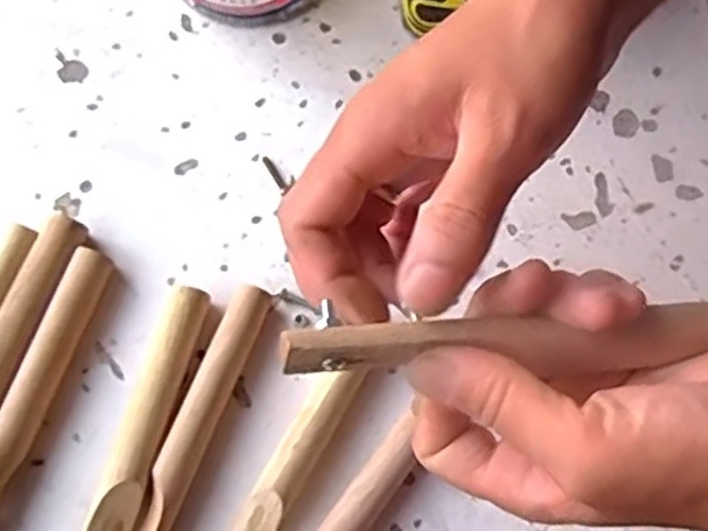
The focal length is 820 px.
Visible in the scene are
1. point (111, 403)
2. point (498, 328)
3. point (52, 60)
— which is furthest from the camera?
point (52, 60)

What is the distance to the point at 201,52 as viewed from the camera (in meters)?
0.505

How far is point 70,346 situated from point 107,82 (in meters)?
0.161

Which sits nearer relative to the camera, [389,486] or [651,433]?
[651,433]

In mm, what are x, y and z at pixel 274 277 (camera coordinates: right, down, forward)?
(-42, 7, 454)

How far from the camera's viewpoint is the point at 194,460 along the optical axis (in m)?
0.415

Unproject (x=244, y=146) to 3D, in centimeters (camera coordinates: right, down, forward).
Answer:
(-6.1, -6.8, 48.1)

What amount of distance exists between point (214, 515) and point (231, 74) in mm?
251

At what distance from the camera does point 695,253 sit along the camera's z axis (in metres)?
0.443

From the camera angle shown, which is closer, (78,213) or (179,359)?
(179,359)

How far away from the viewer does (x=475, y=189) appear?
0.731 ft

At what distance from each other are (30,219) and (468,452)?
0.318m

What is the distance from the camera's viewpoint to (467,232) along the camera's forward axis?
22.4 cm

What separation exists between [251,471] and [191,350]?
7.0cm

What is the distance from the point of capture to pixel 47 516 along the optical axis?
42.6cm

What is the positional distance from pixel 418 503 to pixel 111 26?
1.091ft

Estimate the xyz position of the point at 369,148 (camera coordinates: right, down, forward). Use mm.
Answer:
(5, -35, 243)

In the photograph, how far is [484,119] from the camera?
0.732 ft

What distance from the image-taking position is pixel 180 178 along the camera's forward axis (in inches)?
18.87

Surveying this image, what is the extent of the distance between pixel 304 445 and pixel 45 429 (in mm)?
136

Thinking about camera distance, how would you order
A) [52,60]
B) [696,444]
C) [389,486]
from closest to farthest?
[696,444], [389,486], [52,60]

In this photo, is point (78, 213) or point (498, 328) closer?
point (498, 328)

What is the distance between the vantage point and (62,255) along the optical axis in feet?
1.484
